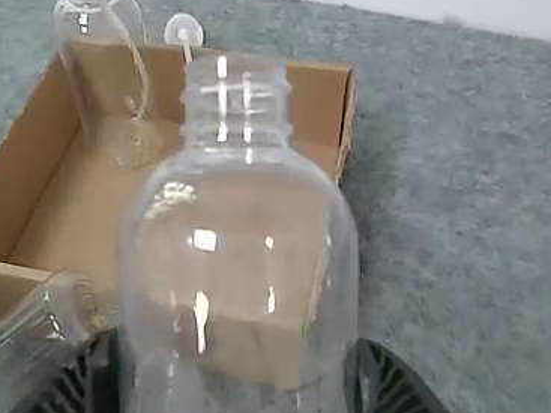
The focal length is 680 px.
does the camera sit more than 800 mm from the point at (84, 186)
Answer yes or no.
no

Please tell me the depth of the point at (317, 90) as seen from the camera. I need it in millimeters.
I'd estimate 399 mm.

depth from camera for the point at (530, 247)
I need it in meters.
The point at (530, 247) sits about 0.382 m away.

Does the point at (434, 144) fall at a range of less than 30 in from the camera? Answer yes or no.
yes

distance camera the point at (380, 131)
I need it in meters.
0.438 m from the camera.

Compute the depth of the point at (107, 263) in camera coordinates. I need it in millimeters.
Maybe 373 mm.

